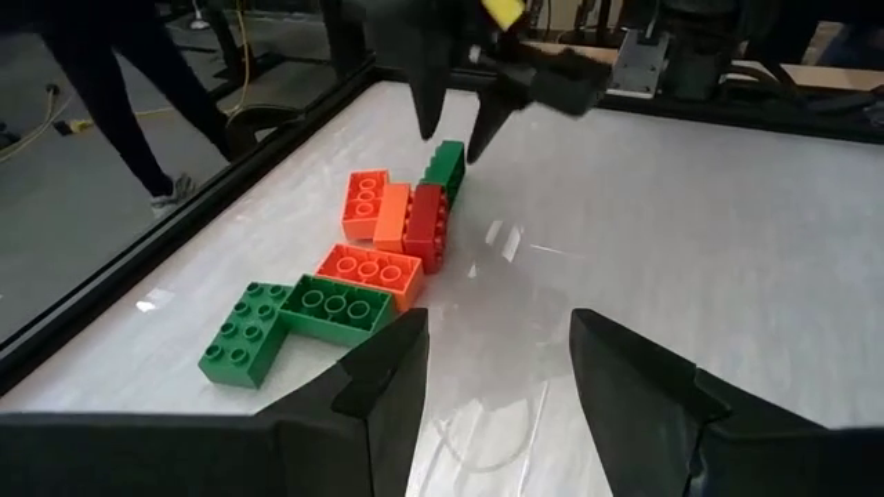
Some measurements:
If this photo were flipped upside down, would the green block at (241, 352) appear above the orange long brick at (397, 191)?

yes

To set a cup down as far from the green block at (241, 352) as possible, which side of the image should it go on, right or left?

right

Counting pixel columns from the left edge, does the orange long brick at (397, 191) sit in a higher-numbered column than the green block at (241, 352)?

yes

